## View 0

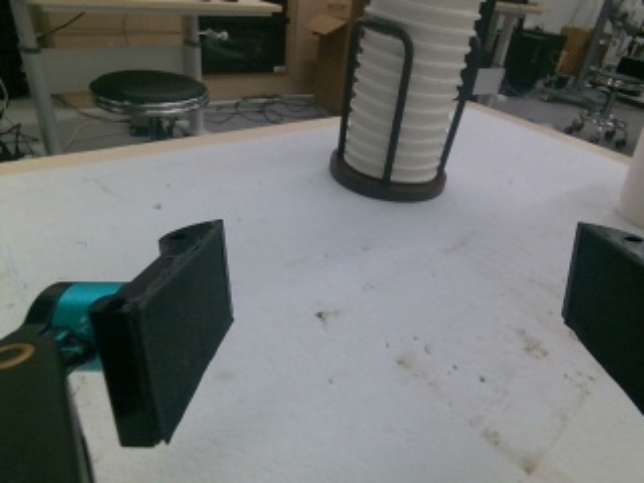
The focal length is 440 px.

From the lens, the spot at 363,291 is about 26.0 cm away.
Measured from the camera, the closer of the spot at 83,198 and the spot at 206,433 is the spot at 206,433.
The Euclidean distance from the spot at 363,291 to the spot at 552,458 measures 12.7 cm.
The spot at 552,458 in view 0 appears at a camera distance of 17.5 cm.
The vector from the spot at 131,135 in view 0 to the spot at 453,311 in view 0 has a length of 207.2 cm.
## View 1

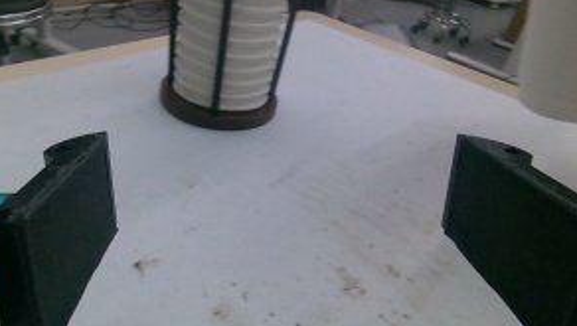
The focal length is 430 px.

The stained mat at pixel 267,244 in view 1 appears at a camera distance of 25.9 cm.
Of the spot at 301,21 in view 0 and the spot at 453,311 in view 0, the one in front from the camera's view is the spot at 453,311 in view 0.
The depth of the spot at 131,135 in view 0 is 203.2 cm.
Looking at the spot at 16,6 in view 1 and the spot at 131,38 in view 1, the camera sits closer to the spot at 16,6 in view 1.
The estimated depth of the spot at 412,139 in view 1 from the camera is 40.7 cm.
